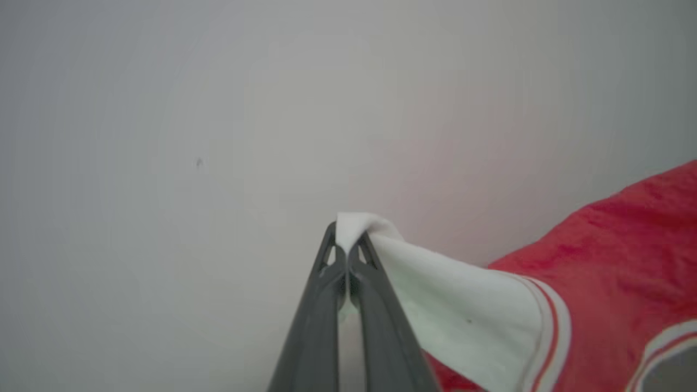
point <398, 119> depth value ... 27.6cm.
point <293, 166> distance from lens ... 28.3cm.
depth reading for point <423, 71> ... 27.3cm.
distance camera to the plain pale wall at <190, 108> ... 28.0cm.
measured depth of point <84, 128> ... 26.6cm.
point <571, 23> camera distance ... 26.2cm.
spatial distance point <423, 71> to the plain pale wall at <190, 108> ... 24.7cm.
